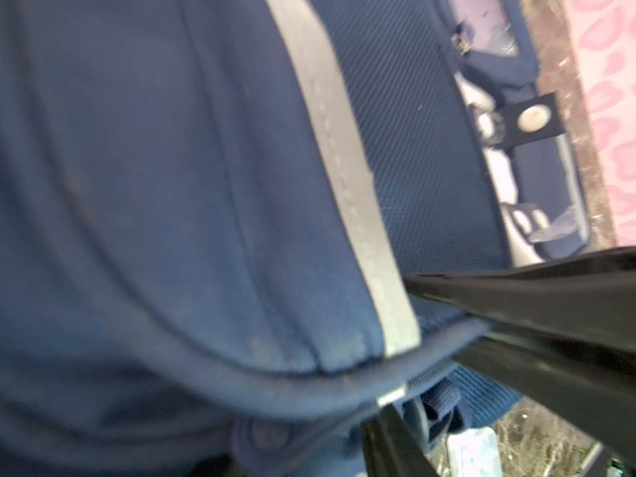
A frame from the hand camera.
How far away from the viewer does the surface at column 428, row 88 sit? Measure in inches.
The camera is 4.9 inches from the surface at column 428, row 88.
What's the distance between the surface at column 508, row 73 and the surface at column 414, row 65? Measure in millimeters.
~114 millimeters
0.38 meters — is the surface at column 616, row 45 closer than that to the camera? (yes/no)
No
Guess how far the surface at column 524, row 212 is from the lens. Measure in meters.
The camera is 0.176 meters from the surface at column 524, row 212.
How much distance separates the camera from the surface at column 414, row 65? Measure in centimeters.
The camera is 11.9 centimeters from the surface at column 414, row 65.
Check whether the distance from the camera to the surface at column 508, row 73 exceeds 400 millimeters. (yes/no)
No
